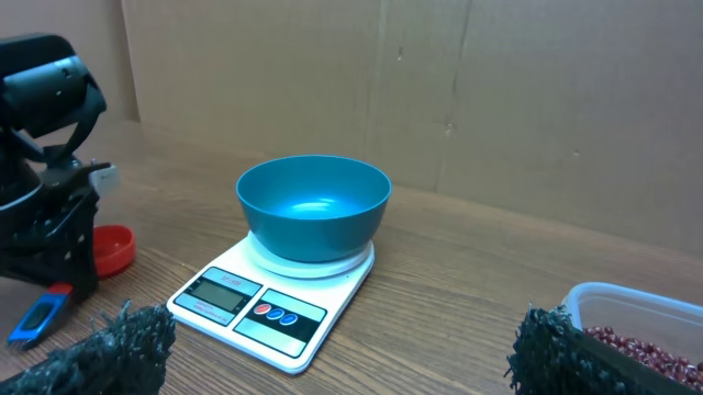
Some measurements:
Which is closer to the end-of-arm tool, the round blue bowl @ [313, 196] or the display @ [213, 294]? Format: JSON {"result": "display"}
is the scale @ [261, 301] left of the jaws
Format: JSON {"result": true}
